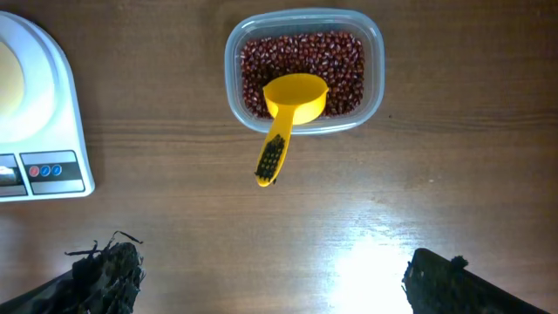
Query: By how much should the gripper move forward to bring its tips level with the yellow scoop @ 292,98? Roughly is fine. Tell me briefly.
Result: The along-axis distance from the fingertips to the yellow scoop @ 292,98 works out to 0.20 m.
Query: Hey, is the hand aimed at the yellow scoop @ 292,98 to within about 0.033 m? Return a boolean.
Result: true
